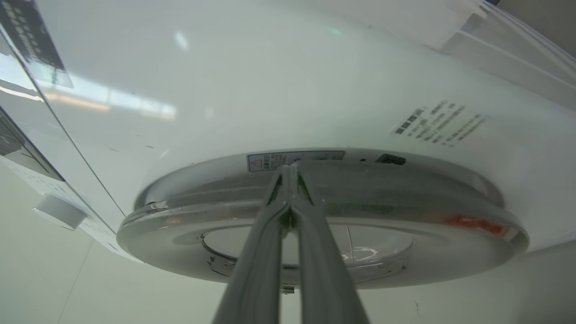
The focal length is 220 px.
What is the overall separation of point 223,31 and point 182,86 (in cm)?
3.9

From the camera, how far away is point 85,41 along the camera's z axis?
0.329 feet

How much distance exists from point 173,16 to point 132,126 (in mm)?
81

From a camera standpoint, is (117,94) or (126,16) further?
(117,94)

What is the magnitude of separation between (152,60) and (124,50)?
1.3cm

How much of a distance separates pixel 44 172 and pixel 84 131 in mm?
102

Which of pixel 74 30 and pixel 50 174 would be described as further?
pixel 50 174

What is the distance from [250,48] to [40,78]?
12.1 cm

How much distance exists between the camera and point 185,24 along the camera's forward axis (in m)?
0.10

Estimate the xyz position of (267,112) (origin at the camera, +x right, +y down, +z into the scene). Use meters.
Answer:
(-0.011, -0.028, 0.128)

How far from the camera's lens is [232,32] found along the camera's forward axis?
0.10m

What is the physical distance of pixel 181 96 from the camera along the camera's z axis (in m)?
0.12

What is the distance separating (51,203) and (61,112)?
189 millimetres

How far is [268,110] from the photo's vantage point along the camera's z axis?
0.13 m

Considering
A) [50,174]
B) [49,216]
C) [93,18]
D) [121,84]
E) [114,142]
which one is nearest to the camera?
[93,18]

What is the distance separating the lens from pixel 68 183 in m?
0.20

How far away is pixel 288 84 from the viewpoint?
11.4cm

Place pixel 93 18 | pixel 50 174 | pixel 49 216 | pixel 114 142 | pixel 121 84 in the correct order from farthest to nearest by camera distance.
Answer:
pixel 49 216 > pixel 50 174 > pixel 114 142 > pixel 121 84 > pixel 93 18

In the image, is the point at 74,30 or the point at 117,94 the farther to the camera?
the point at 117,94

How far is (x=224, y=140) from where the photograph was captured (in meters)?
0.14

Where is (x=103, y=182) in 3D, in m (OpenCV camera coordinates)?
(-0.167, 0.020, 0.199)

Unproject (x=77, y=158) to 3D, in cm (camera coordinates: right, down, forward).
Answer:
(-16.5, -0.2, 17.0)

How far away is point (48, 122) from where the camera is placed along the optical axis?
14.1 centimetres
